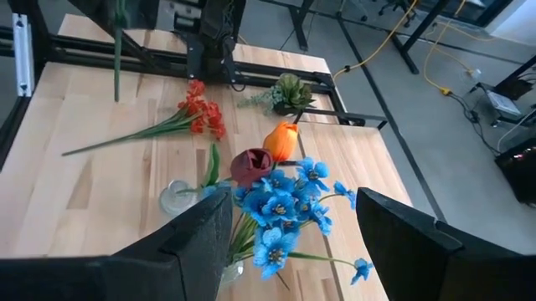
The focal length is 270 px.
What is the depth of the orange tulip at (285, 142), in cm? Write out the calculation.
Physical size: about 3.1 cm
Edges: (273, 130), (294, 151)
Size in pixels = sqrt((294 - 273)^2 + (151 - 130)^2) = 30 px
Distance = focal length * physical size / size in pixels = 270 * 3.1 / 30 = 27.9 cm
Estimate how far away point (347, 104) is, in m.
2.319
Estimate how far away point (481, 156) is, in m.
2.500
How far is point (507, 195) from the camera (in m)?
2.298
